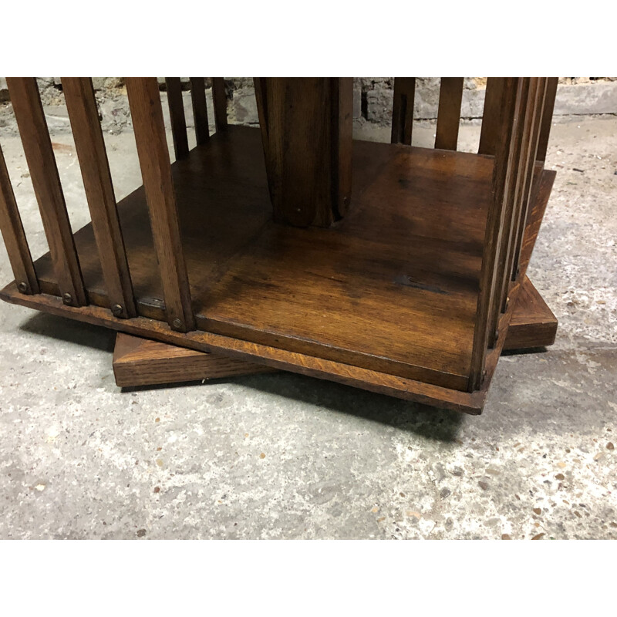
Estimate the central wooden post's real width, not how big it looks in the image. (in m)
0.104 meters
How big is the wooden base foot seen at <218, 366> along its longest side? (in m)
0.482 meters
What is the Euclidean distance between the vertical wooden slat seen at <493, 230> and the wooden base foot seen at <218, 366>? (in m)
0.356 meters
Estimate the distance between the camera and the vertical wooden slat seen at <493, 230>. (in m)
0.916 meters
